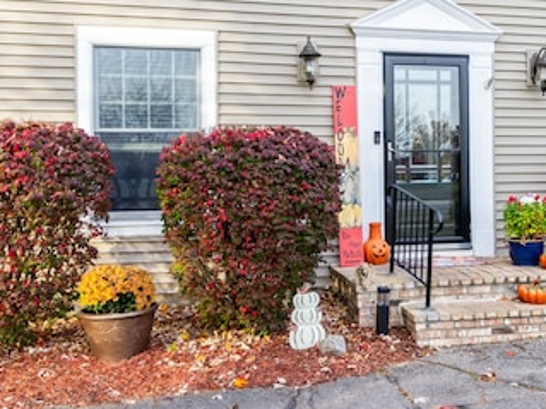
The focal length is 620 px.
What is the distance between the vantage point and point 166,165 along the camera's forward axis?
15.4 ft

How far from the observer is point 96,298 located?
4.58 meters

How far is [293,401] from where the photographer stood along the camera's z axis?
3802mm

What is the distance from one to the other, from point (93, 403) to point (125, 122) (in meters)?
2.69

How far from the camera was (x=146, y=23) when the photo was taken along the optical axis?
5.78 m

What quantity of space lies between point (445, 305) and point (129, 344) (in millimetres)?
2376

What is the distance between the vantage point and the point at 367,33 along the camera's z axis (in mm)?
5905

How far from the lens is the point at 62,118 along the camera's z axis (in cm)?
575

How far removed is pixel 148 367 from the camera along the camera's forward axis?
14.6ft

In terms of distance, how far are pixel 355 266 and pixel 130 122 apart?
243 centimetres

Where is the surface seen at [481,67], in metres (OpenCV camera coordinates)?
(2.11, -1.39, 6.01)

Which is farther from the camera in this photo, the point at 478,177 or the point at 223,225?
the point at 478,177

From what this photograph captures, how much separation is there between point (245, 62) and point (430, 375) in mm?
3326

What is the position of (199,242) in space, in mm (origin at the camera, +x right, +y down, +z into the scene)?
(-498, 260, 4551)

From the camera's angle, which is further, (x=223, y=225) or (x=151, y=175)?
(x=151, y=175)

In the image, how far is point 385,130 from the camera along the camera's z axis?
19.6 ft

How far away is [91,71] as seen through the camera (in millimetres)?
5739

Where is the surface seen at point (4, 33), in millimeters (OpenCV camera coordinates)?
(-2259, -1476, 5686)

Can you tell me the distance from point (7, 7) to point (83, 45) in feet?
2.22

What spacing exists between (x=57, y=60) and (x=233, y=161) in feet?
7.35
